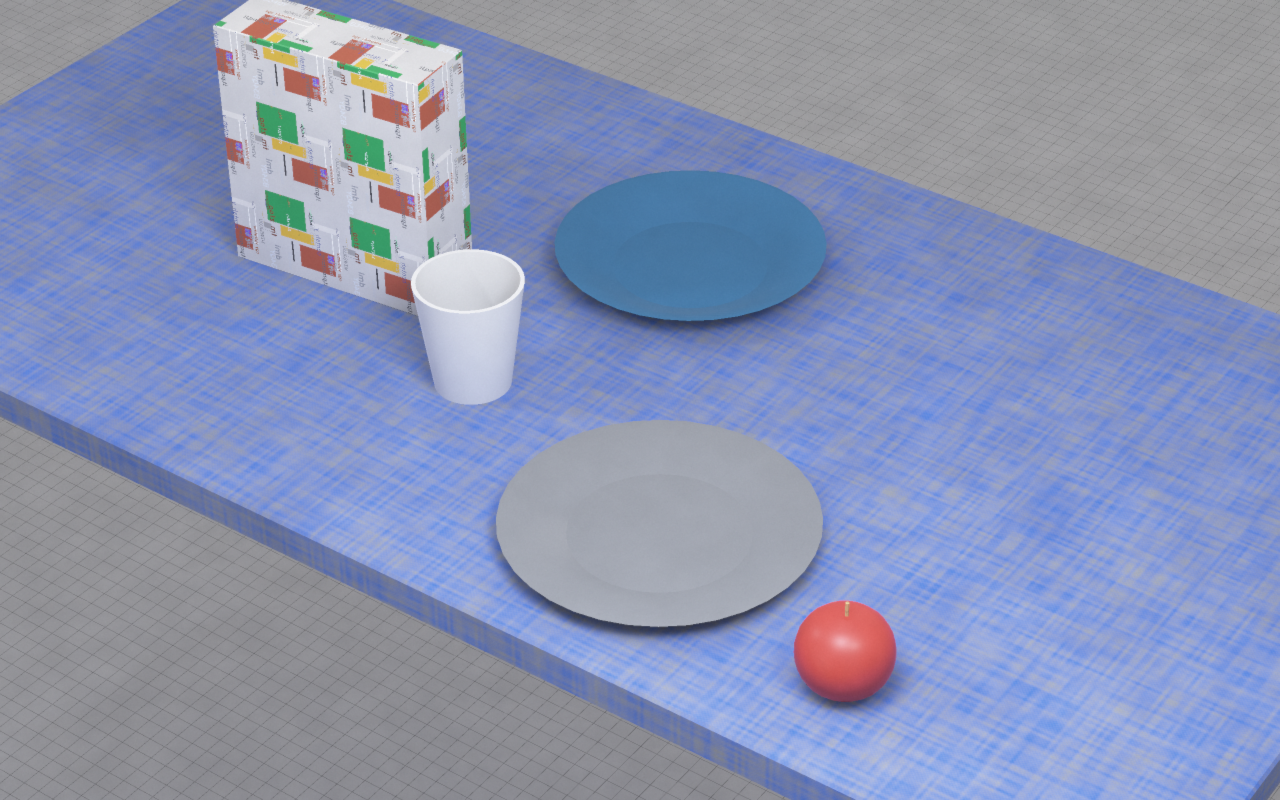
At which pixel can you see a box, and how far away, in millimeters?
[342, 147], 2046 millimeters

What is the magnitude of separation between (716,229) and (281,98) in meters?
0.359

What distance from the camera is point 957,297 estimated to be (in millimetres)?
2117

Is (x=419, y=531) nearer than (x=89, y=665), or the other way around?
(x=419, y=531)

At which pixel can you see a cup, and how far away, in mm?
[469,322], 1957 mm

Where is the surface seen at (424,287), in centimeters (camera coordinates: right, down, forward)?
(-15.3, -8.0, 200.3)

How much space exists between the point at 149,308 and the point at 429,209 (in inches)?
9.33

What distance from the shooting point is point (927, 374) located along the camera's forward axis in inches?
80.27

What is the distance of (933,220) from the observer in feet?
7.226

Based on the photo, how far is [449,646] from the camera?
120.17 inches

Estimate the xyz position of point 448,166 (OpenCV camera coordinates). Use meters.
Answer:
(-0.139, -0.170, 2.049)

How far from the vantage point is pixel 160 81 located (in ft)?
7.817

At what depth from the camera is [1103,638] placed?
180.7cm

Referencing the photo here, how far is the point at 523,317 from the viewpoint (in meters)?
2.100

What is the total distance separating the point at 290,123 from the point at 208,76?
0.354 m

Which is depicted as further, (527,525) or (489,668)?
(489,668)

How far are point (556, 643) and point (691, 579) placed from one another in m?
0.105

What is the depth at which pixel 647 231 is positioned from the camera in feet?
7.169

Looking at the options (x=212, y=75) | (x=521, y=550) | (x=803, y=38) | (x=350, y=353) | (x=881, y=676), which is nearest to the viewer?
(x=881, y=676)
